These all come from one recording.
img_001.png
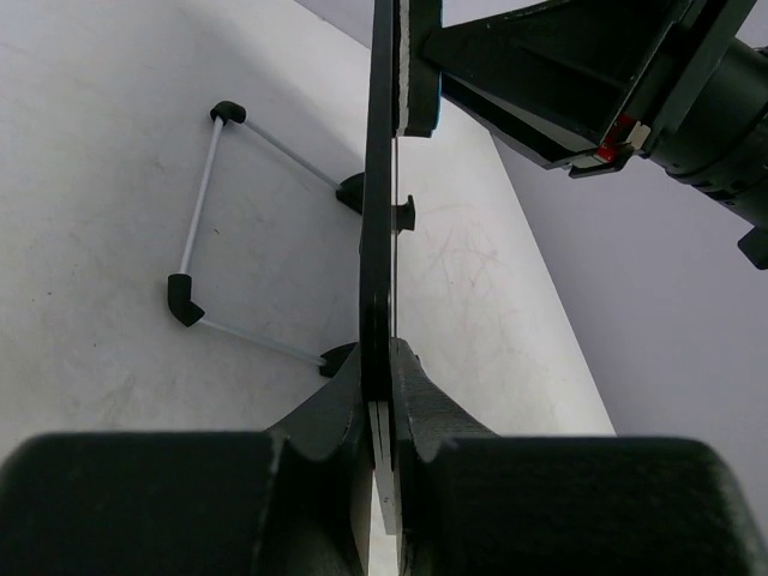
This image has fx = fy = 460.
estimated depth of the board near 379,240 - 97 mm
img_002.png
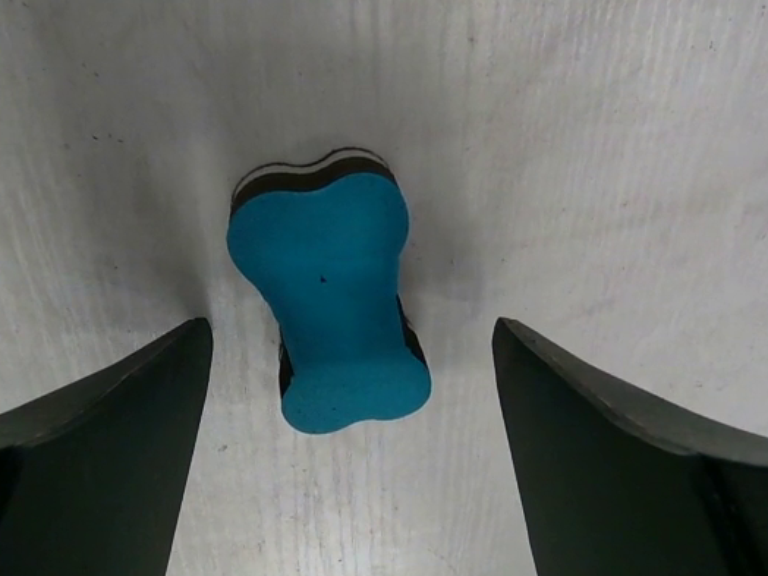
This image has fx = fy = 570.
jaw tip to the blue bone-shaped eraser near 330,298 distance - 21 mm
